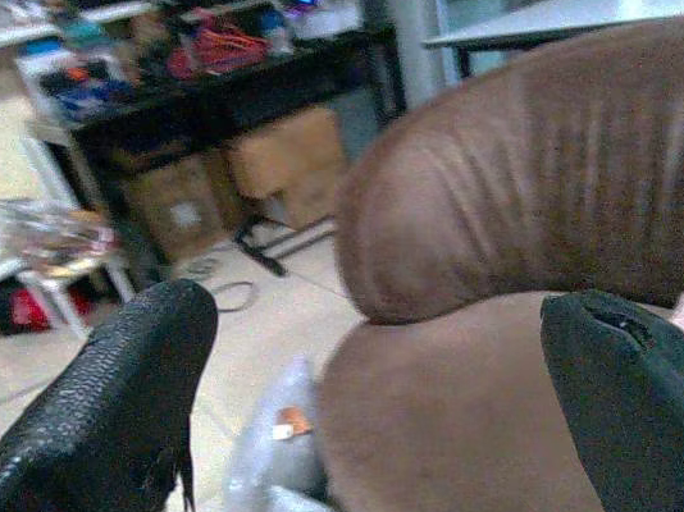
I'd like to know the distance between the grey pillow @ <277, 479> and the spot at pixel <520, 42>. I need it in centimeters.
Around 92.9 centimeters.
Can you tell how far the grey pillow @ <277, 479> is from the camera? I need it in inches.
Its depth is about 26.8 inches.
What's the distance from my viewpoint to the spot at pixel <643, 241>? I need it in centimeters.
I'd say 74.9 centimeters.
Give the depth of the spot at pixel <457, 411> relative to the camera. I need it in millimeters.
It's about 634 millimeters away.
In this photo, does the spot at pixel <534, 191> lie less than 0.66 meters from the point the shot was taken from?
No.
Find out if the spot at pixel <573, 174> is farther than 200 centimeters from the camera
No.
